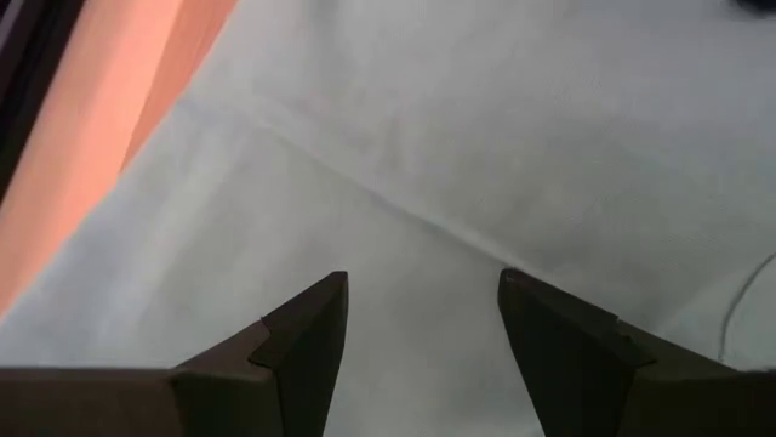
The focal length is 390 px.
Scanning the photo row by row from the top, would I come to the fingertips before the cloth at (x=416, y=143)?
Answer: No.
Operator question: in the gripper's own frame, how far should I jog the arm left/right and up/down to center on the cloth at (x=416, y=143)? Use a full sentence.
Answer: To center the cloth at (x=416, y=143) on the tool axis, the gripper moves 1 mm left and 34 mm up.
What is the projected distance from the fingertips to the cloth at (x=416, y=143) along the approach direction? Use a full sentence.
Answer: Along where the gripper points, the separation between its tips and the cloth at (x=416, y=143) is 42 mm.
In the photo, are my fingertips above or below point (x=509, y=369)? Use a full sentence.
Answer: In the photo, the fingertips are above point (x=509, y=369).
